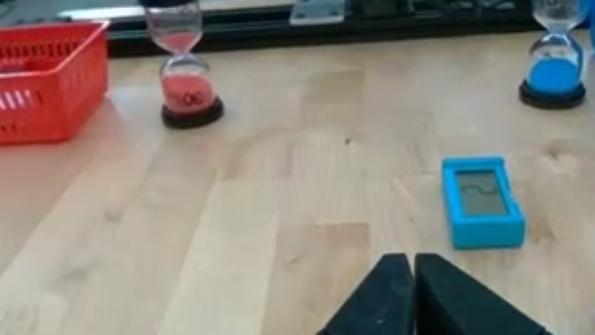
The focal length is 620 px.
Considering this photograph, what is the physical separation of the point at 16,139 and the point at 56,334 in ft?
0.703

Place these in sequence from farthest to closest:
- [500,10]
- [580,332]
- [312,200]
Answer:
1. [500,10]
2. [312,200]
3. [580,332]

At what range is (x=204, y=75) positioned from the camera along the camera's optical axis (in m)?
0.454

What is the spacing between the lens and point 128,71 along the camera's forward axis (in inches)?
22.38

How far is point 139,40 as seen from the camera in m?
0.600

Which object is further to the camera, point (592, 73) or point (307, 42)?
point (307, 42)

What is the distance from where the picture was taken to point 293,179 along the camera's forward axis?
1.235 ft

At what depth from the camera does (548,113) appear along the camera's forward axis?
412 millimetres

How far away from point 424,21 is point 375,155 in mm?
221

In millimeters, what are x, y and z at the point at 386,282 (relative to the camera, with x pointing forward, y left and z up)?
(90, -13, -17)

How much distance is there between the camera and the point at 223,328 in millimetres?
275

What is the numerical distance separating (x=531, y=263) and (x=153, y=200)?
21.7cm

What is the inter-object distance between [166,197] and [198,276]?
0.082 metres

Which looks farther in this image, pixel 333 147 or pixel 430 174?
pixel 333 147

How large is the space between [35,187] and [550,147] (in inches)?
12.82

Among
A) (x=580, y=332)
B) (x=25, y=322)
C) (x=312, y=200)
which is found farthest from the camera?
(x=312, y=200)

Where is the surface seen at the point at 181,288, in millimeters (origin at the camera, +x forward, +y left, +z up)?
(302, 55, -58)

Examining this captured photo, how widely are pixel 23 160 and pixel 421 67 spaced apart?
1.005 ft

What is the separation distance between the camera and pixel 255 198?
36.3cm

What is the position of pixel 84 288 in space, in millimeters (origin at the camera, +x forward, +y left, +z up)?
(311, 104, -59)

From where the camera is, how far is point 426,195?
0.345 m

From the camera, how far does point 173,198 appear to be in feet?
1.224

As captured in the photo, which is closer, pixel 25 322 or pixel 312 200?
pixel 25 322
